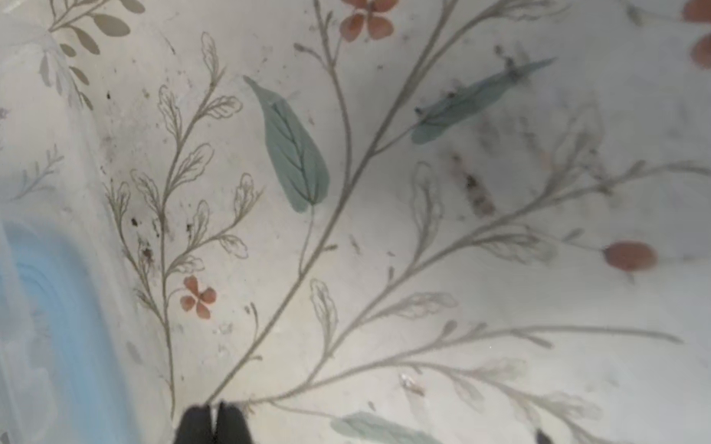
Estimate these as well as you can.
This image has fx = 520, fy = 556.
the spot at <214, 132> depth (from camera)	134 millimeters
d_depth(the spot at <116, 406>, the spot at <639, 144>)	53 millimeters
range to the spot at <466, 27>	114 millimeters
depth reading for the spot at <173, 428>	162 millimeters
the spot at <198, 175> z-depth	138 millimeters
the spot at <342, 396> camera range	144 millimeters
